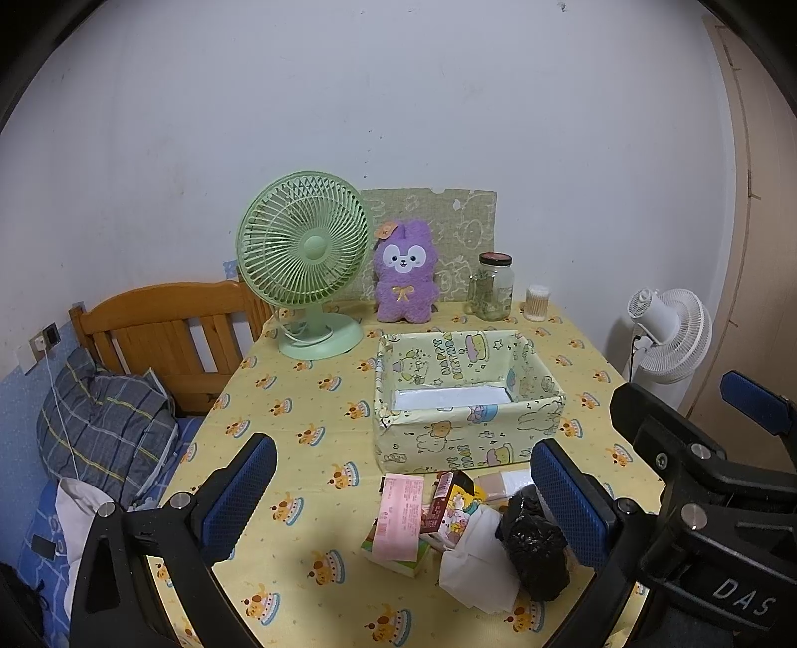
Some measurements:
The side of the image the black plastic bag seen at (532, 541) must move toward to reach the plush toy is the left.
toward the desk fan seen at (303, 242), the camera-relative depth direction for the plush toy: closer
Horizontal move in the image needed to bring the desk fan to the black plastic bag seen at (532, 541): right.
Left/right direction to push the black plastic bag seen at (532, 541) to the cartoon-print cloth seen at (297, 576): left.
The way the black plastic bag seen at (532, 541) must go, vertically in the frame, to land at the plush toy is up.
The way the cartoon-print cloth seen at (297, 576) must go, vertically in the frame, to land at the desk fan is up.
the black plastic bag seen at (532, 541) is the destination; in depth from the camera, the plush toy goes closer
